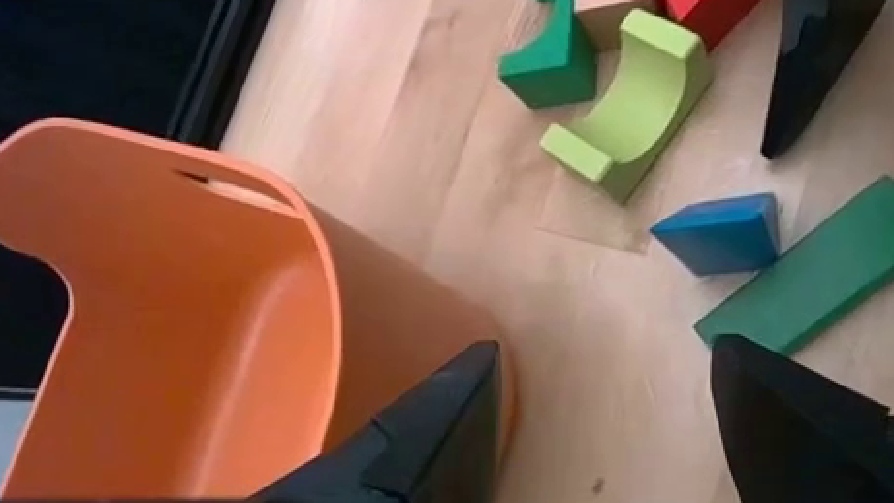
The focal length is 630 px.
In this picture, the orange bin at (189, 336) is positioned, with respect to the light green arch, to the left.
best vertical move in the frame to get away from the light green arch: down
